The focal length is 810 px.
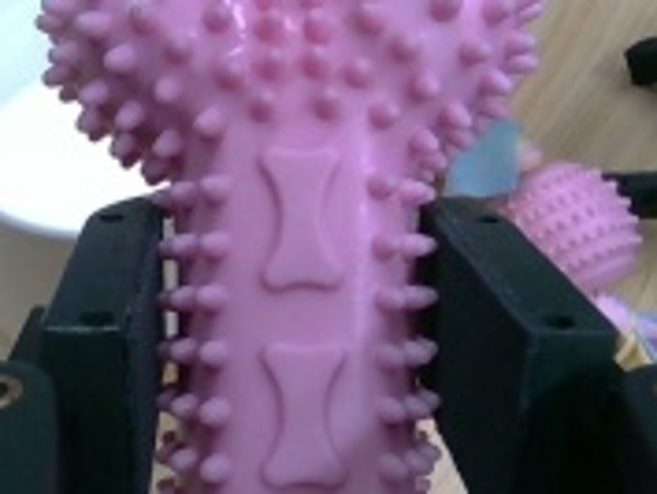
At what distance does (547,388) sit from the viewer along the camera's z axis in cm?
7.5

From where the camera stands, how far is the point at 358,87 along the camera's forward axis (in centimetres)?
8.3

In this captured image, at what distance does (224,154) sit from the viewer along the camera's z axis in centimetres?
8.1

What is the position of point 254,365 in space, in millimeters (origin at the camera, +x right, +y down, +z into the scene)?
(-7, 11, 78)

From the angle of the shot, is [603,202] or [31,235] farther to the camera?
[603,202]

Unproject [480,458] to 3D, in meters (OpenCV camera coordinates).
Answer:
(0.015, 0.021, 0.084)

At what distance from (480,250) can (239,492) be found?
3.5cm

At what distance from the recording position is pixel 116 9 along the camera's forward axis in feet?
0.276

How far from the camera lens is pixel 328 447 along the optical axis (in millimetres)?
78

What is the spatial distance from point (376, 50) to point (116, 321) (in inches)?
1.50

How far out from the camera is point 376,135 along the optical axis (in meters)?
0.084

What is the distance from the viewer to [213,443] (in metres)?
0.077

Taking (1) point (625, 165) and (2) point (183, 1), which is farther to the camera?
(1) point (625, 165)

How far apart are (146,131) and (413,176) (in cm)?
3.0

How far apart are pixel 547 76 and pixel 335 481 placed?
354 mm

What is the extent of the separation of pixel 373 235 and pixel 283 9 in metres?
0.026

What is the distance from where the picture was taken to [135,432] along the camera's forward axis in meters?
0.074

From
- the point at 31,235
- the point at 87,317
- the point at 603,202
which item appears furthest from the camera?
the point at 603,202

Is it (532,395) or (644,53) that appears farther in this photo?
(644,53)

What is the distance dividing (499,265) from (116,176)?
0.848 feet

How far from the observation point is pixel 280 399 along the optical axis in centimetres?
7.8

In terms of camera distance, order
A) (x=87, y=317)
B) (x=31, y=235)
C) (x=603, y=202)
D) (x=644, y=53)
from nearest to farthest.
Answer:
(x=87, y=317)
(x=31, y=235)
(x=603, y=202)
(x=644, y=53)

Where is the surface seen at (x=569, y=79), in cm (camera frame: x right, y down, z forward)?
(11.3, -8.0, 40.3)
